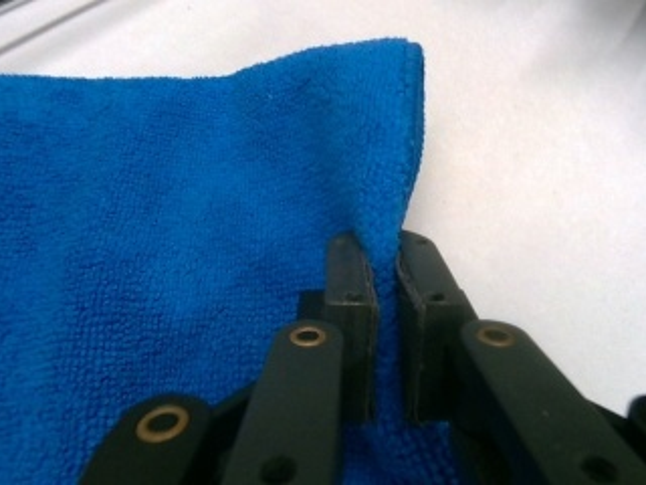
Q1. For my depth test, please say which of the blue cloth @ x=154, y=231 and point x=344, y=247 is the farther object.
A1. That would be the blue cloth @ x=154, y=231.

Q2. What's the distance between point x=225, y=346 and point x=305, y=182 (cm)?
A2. Around 5.4 cm.

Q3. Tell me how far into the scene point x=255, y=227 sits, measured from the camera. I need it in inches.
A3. About 5.4 in.

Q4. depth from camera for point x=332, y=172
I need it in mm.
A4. About 125 mm from the camera.

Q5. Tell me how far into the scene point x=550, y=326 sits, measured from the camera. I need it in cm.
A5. Its depth is about 14.8 cm.

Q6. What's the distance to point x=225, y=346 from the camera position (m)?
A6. Its depth is about 0.113 m.

